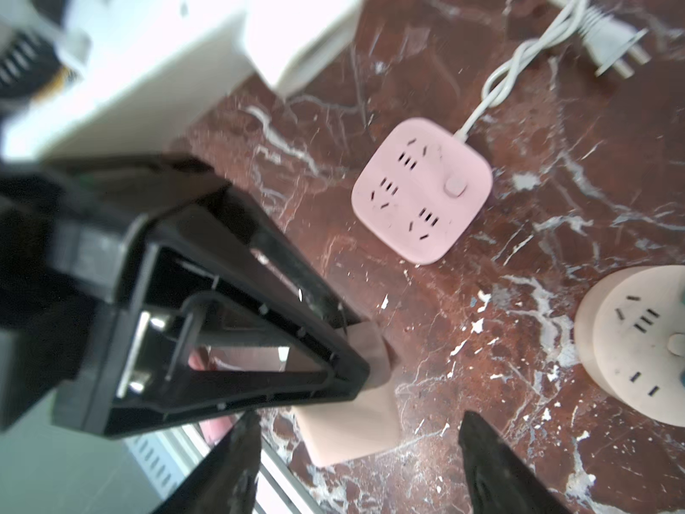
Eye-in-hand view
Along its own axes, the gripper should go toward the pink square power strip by 5.8 cm right and 3.0 cm up.
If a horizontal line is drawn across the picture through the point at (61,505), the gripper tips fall above it.
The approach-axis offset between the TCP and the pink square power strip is 18.0 cm.
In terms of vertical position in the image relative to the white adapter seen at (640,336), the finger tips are further down.
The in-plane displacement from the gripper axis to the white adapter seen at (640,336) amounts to 19.8 cm right and 4.7 cm down.
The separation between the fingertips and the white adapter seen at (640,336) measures 22.4 cm.
